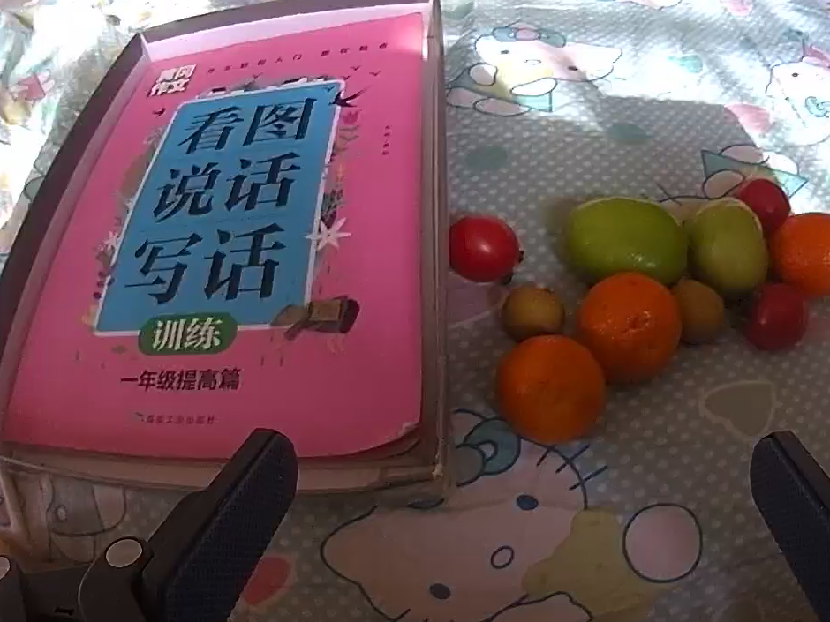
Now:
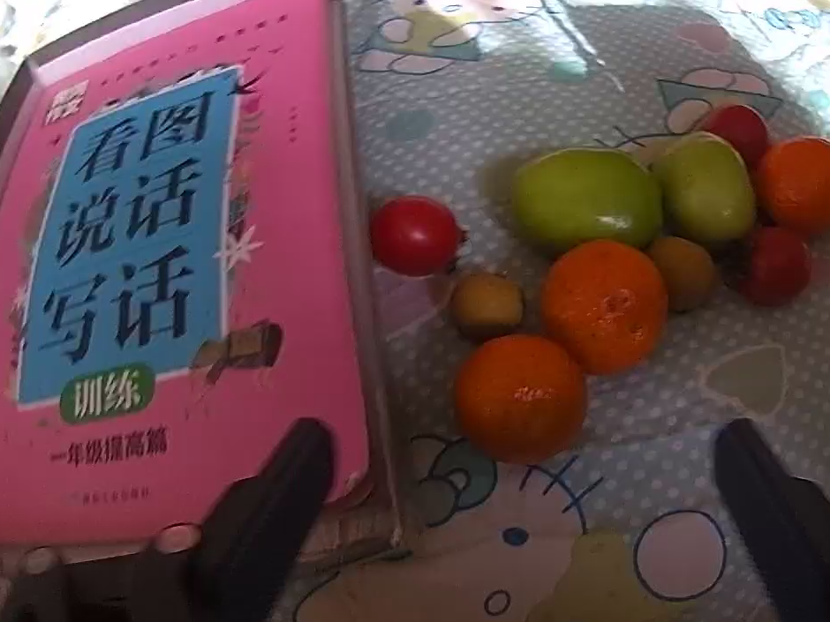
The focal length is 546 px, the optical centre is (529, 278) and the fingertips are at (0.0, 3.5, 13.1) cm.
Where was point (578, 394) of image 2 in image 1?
[597, 395]
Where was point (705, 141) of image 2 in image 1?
[732, 206]
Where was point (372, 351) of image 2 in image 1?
[438, 333]
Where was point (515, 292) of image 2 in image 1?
[557, 306]
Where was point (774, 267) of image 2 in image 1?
[776, 318]
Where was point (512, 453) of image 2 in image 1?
[536, 432]
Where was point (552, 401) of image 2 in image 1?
[575, 395]
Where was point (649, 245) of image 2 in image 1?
[673, 284]
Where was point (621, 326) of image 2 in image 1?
[639, 342]
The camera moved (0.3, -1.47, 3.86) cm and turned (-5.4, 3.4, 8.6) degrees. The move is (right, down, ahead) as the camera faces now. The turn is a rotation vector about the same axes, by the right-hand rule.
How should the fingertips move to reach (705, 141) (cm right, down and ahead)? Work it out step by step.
Match in image 1: (732, 206)
Lens distortion: small
Corrected for the turn = (732, 206) rotated by (5.4, -3.4, -8.6) degrees = (683, 128)
Disparity in x = 683 - 705 = -22 px
Pixels from centre = 683 - 529 = 154 px
Depth = (focal length * move right - pixels from centre * move ahead) / disparity = (546 * 0.3 - 154 * 3.86) / (-22) = (163.8 - 594.44) / (-22) = -430.64 / (-22) = 19.6 cm
Right of the camera ≈ 6.6 cm
Down from the camera ≈ -5.2 cm
From the fingertips = (right, down, depth) - fingertips = (6.6, -5.2, 19.6) - (0.0, 3.5, 13.1) = (6.6, -8.7, 6.5) cm
Is that point where the fingertips would close? no
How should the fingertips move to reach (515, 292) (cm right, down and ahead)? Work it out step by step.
Match in image 1: (557, 306)
Lens distortion: small
Corrected for the turn = (557, 306) rotated by (5.4, -3.4, -8.6) degrees = (525, 253)
Disparity in y = 253 - 292 = -39 px
Pixels from centre = 253 - 278 = -25 px
Depth = (focal length * move down - pixels from centre * move ahead) / disparity = (546 * (-1.47) - (-25) * 3.86) / (-39) = (-802.62 - (-96.5)) / (-39) = -706.12 / (-39) = 18.1 cm
Right of the camera = (x - centre x) * depth / focal length = (515 - 529) * 18.1 / 546 = -0.5 cm
Down from the camera = (y - centre y) * depth / focal length = (292 - 278) * 18.1 / 546 = 0.5 cm
From the fingertips = (right, down, depth) - fingertips = (-0.5, 0.5, 18.1) - (0.0, 3.5, 13.1) = (-0.5, -3.0, 5.0) cm
Is that point where the fingertips would close? no
